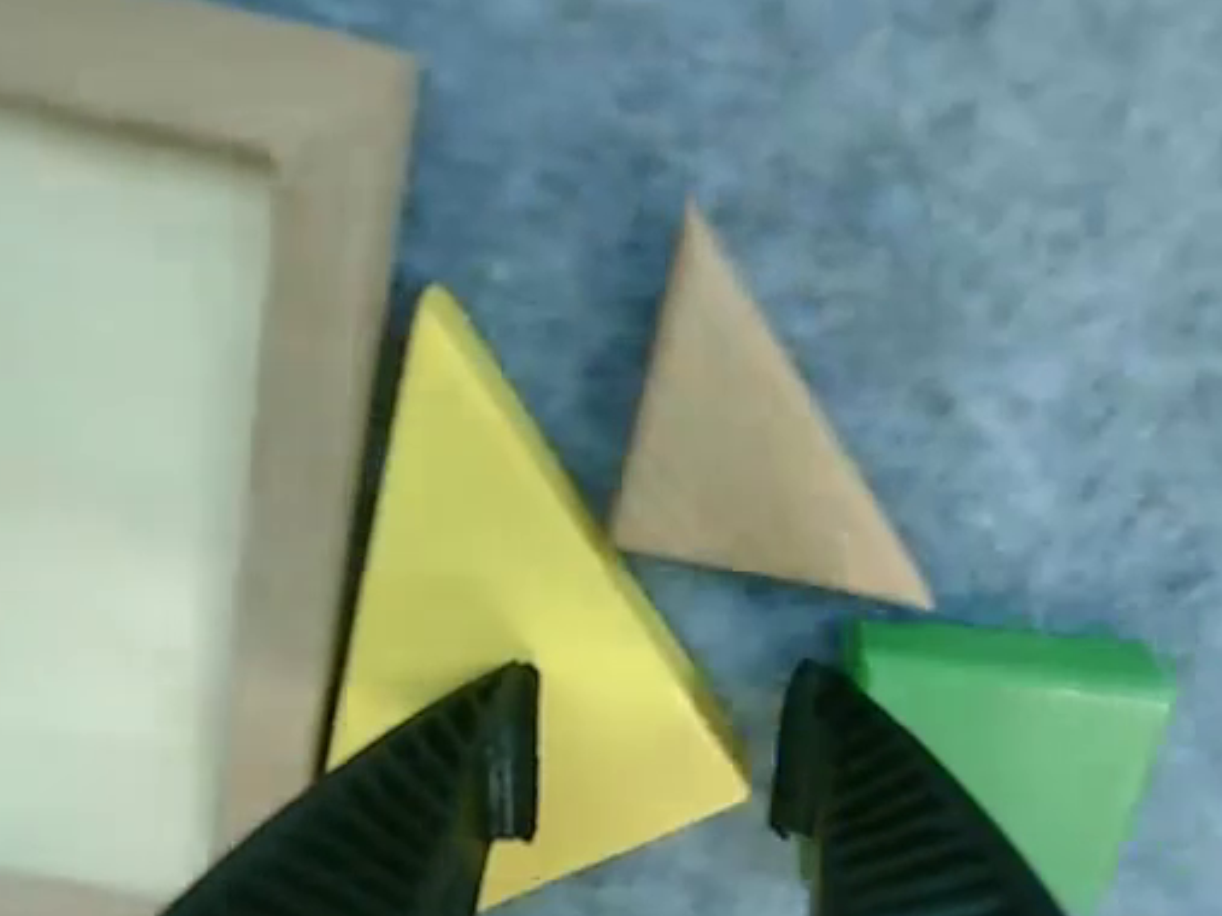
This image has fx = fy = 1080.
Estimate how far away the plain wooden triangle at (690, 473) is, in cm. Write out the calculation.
Physical size ≈ 2.3 cm
Edges: (610, 522), (815, 399)
Size in pixels = √((815 − 610)² + (522 − 399)²) = 239 px
Distance from the camera = focal length × physical size / size in pixels = 1080 × 2.3 / 239 = 10.4 cm
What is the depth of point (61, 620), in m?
0.12
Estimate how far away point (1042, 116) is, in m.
0.10
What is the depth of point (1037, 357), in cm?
10.8
